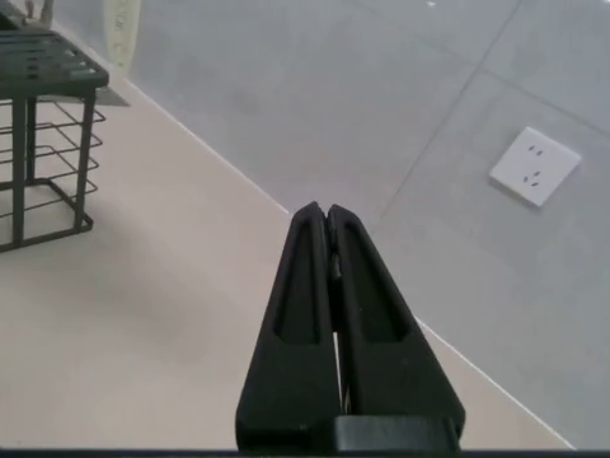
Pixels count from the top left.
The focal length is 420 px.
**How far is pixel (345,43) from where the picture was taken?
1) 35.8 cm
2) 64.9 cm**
2

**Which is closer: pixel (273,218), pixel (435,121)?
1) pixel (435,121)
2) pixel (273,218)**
1

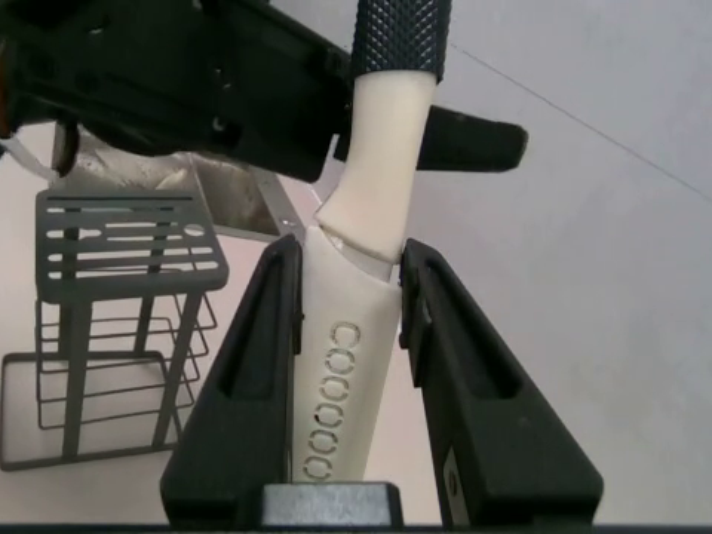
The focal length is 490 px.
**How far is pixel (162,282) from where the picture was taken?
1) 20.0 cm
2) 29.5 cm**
2

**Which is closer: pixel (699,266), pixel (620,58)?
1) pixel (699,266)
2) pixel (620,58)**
1

